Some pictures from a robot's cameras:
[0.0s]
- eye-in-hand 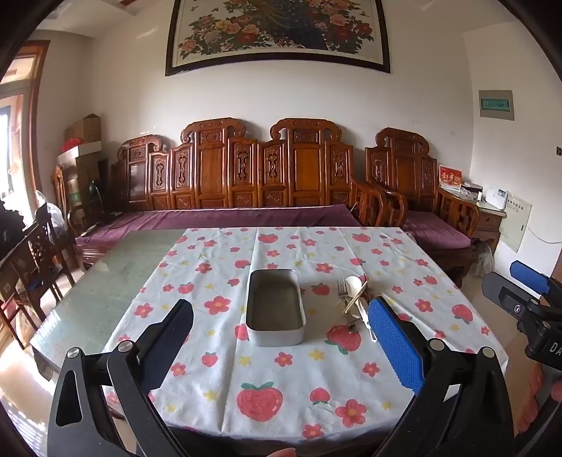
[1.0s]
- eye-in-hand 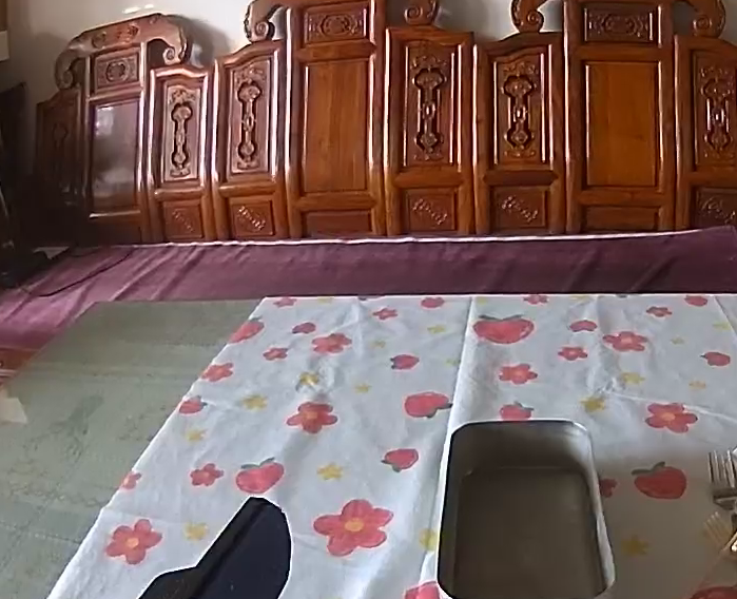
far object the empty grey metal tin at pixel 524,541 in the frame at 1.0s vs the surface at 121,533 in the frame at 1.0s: surface at 121,533 in the frame at 1.0s
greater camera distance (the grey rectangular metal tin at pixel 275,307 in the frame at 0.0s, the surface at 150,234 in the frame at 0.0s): surface at 150,234 in the frame at 0.0s
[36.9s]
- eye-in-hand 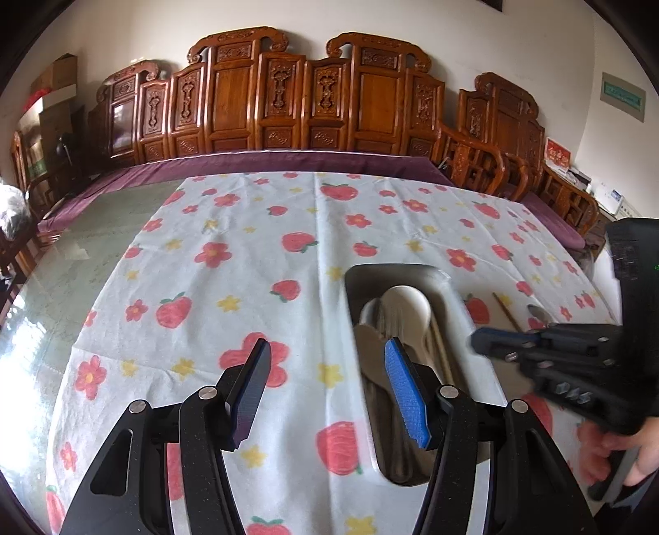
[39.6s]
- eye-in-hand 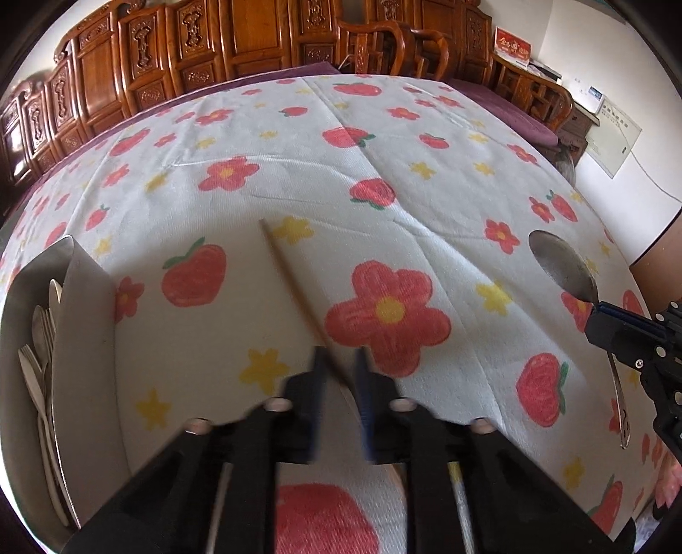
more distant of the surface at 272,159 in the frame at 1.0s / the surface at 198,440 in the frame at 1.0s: surface at 272,159 in the frame at 1.0s
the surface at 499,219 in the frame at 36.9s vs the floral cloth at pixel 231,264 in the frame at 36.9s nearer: floral cloth at pixel 231,264 in the frame at 36.9s
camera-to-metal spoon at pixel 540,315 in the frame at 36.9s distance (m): 0.29
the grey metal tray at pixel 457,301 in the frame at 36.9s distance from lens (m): 0.24
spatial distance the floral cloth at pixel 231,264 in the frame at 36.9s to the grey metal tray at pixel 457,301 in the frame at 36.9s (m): 0.28
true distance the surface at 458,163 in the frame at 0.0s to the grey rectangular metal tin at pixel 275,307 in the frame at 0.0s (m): 2.13
